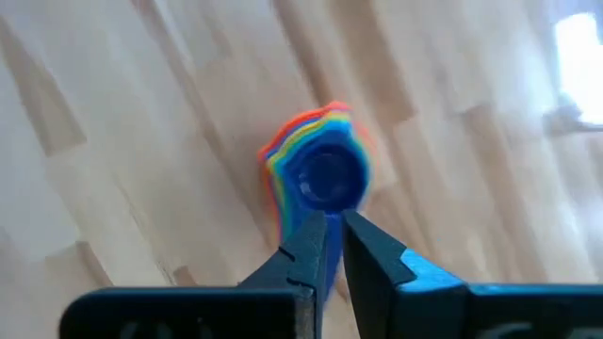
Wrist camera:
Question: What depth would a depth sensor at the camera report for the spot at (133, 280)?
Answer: 25.3 centimetres

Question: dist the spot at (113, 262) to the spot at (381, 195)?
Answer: 23.9 centimetres

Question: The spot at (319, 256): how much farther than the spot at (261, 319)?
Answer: 3.6 centimetres

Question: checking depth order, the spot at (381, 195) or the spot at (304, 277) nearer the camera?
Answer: the spot at (304, 277)

